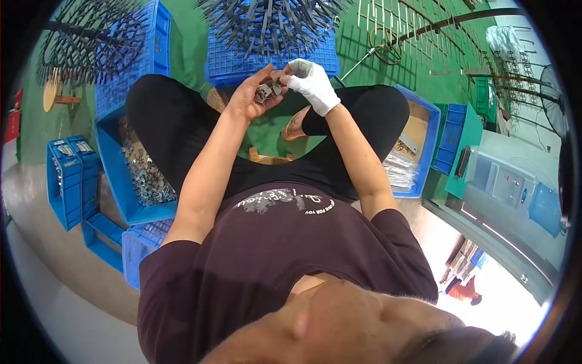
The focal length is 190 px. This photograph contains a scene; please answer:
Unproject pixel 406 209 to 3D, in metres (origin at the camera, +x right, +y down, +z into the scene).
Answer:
(0.870, 0.227, 1.160)

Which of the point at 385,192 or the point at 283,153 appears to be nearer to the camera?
the point at 385,192

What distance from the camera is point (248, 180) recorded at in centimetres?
41.0

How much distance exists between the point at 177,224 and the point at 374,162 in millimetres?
382

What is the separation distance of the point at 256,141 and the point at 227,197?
1.429 feet

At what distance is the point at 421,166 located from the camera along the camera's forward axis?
66.3cm

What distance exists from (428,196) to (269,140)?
1275 mm

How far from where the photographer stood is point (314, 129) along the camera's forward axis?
2.133 feet

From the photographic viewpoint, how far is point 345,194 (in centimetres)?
44.9

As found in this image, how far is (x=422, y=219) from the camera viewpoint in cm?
121.8

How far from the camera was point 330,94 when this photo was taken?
322mm

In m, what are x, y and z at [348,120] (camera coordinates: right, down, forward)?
(0.116, -0.112, 0.335)

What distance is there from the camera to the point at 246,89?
0.319 meters

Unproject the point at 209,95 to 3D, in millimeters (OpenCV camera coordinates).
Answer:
(-313, -330, 643)

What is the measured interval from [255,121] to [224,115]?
452 millimetres

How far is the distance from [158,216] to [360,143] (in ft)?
2.280

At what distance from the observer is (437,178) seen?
1.052 meters

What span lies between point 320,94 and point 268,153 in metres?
0.500

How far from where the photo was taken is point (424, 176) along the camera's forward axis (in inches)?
25.96
